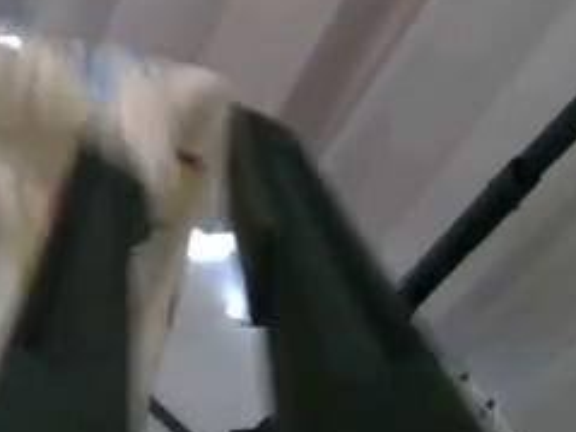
Query: how far away is the point at <538, 409> from the camera in this shot
Measure in cm.
Result: around 124.3 cm
Query: For this image, determine the depth of the point at <492, 312>. Measure in cm.
Result: around 121.6 cm
Query: How far is the point at <427, 42> from where the picture was taken? Measure in cm.
Result: around 104.8 cm
